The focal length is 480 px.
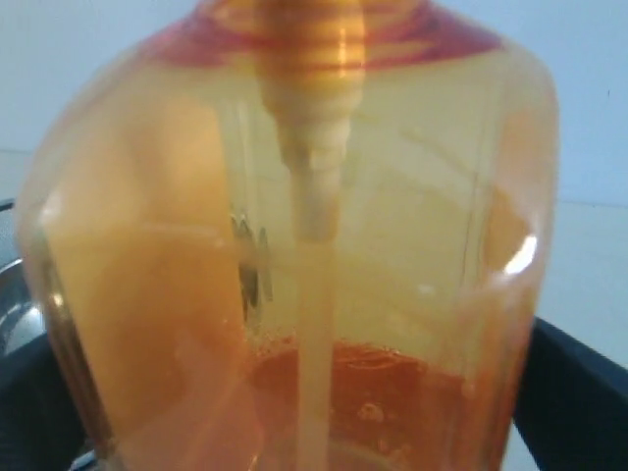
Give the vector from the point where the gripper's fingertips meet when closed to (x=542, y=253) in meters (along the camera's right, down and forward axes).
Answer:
(0.170, -0.002, 0.241)

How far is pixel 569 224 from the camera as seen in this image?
1.313 ft

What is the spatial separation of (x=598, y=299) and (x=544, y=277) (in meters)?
0.035

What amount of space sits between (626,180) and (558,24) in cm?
14.9

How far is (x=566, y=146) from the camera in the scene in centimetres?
41.5

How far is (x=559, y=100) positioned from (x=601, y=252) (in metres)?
0.126

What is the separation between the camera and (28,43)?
19.81 inches

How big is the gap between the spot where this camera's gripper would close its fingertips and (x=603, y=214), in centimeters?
38.1

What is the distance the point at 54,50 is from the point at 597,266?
532mm

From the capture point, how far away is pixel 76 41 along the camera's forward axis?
1.597ft

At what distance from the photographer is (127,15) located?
1.497ft

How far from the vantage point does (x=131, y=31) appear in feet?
1.523

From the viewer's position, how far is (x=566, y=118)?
40.3cm

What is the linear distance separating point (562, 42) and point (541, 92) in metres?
0.041

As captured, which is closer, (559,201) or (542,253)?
(542,253)

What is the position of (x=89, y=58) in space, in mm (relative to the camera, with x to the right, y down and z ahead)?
(-225, -156, 493)

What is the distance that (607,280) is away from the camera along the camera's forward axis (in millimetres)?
335

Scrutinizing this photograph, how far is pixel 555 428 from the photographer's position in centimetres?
9.4

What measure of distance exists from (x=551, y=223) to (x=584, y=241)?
0.095ft

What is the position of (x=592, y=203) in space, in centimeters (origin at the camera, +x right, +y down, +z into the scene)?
(24.6, -0.8, 43.0)

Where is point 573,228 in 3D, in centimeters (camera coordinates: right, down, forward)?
(21.0, 1.2, 39.4)

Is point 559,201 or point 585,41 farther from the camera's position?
point 559,201
